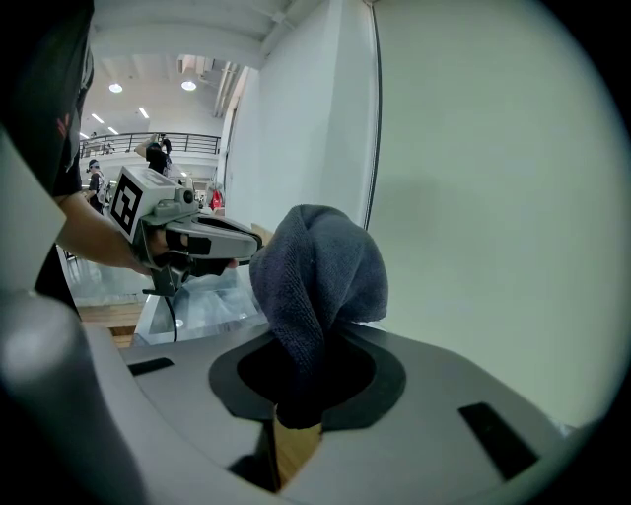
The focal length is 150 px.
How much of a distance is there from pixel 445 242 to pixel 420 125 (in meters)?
0.38

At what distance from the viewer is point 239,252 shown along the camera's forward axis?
14.9 centimetres

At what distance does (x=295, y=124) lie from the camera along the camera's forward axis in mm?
531

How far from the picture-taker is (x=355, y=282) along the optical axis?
9.8 centimetres

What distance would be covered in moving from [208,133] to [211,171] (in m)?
1.52

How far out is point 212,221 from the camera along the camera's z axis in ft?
0.58

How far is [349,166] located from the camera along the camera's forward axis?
0.46 metres

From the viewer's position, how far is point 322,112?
15.81 inches

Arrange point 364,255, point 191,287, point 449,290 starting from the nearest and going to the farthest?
1. point 364,255
2. point 449,290
3. point 191,287

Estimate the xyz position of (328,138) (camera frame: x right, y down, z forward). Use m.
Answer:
(0.045, -0.331, 0.387)

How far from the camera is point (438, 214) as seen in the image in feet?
1.14

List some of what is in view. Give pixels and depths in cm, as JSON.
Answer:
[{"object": "cloth", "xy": [318, 280], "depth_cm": 8.7}]

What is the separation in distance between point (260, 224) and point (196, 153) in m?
6.04

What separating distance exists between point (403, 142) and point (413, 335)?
66.0 cm

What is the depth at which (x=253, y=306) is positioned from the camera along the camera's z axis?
1.627ft

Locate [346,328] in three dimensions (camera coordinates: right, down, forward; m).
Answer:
(0.020, 0.050, 0.083)

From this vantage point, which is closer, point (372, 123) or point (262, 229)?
point (372, 123)

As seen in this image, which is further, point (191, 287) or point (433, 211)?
point (191, 287)
